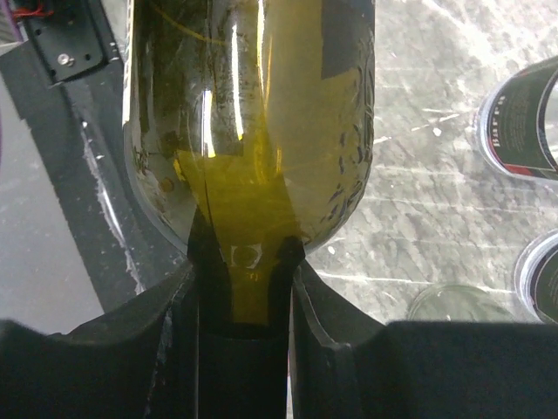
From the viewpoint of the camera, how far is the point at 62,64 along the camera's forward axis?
35.8cm

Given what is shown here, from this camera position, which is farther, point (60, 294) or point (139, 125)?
point (60, 294)

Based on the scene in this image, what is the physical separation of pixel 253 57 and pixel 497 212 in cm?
32.5

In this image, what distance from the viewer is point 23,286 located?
410 mm

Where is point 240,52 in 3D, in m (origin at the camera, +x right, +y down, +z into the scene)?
(-0.010, -0.039, 0.094)

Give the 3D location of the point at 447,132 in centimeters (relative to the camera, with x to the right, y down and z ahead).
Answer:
(14.9, -6.8, 33.9)

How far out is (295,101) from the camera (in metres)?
0.100

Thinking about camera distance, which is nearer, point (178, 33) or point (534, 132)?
point (178, 33)

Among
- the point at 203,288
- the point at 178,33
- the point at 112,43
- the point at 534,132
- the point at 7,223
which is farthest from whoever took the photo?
the point at 7,223

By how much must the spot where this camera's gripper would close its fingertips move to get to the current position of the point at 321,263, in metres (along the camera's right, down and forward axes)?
(0.053, 0.034, 0.223)

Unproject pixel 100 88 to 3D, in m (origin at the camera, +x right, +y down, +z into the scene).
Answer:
(-0.177, -0.120, 0.365)

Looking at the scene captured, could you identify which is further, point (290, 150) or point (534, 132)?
point (534, 132)

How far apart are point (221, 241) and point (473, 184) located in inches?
11.97

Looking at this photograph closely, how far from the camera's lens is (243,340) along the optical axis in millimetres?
115

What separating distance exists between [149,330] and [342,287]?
31.9cm

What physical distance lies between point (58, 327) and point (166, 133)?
1.349 ft

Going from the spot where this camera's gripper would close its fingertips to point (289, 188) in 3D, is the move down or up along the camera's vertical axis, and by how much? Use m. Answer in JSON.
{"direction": "up", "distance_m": 0.024}

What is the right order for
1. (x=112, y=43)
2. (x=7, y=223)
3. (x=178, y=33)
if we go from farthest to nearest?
(x=7, y=223), (x=112, y=43), (x=178, y=33)

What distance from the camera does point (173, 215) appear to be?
0.355 feet

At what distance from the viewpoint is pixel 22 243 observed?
0.402 m

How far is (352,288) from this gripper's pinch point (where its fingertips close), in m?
0.246

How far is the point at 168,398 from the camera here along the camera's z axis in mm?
84

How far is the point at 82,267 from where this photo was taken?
398mm

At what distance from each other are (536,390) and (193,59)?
0.307 feet

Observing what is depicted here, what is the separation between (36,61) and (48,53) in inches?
0.65

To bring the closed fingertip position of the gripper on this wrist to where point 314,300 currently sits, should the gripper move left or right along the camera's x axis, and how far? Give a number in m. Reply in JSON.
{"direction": "right", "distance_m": 0.020}

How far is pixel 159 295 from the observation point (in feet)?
0.306
